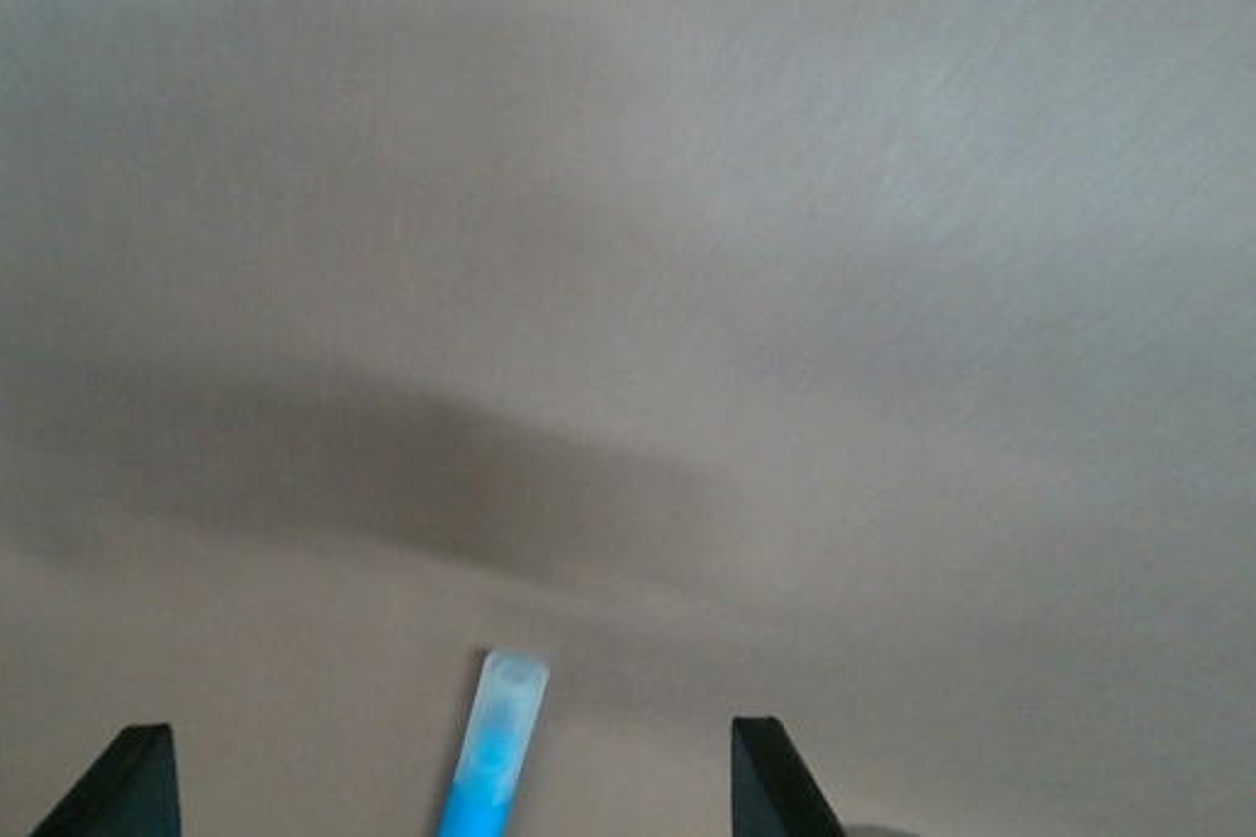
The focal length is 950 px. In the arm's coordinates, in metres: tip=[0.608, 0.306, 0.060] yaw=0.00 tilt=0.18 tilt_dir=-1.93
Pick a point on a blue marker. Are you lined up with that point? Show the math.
Blue marker: at (514, 680)
Spot straight below the gripper: (483, 578)
Gap right in the picture ≈ 0.007 m
Gap up in the picture ≈ -0.025 m
Picture right, in the arm's axes = (cos(yaw), sin(yaw)) = (cos(0.00), sin(0.00)) = (1.000, 0.000)
Picture up, in the arm's axes = (-sin(yaw), cos(yaw)) = (0.000, 1.000)
Move = gap right · picture right + gap up · picture up = 0.007 · (1.000, 0.000) + (-0.025) · (0.000, 1.000) = (0.007, -0.025) m
New position = tip + move = (0.608, 0.306) + (0.007, -0.025) = (0.615, 0.281) m
Distance to move = √(0.007² + (-0.025)²) = 0.026 m
Lined up (within 0.02 m)? 0.026 ≥ 0.02, so no
